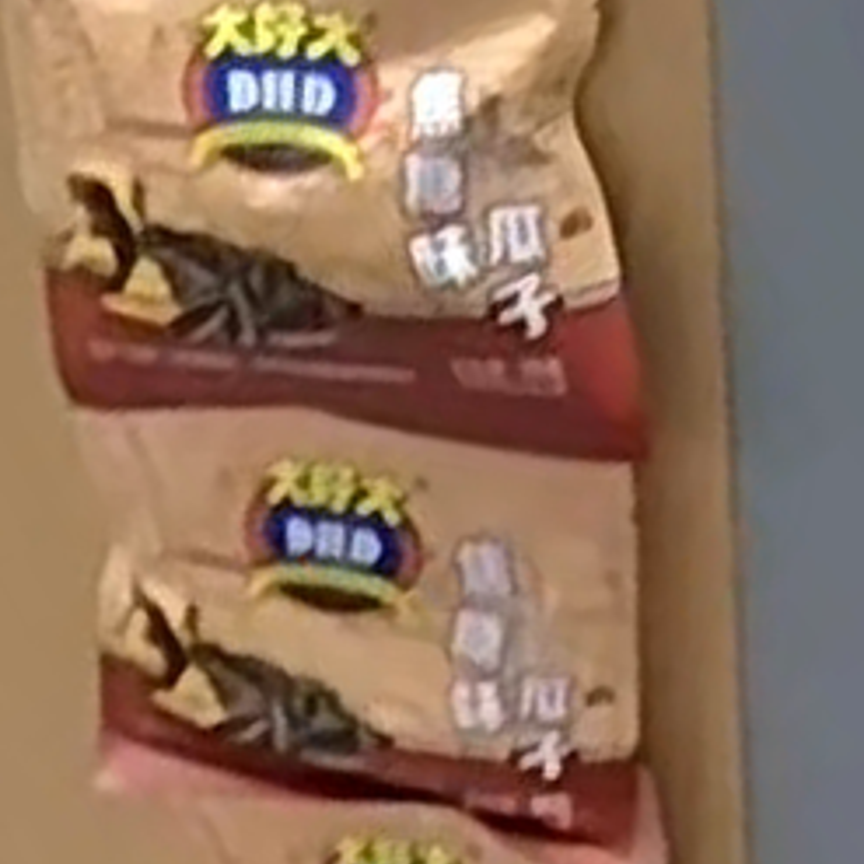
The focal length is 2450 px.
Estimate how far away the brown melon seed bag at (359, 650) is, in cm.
46.7
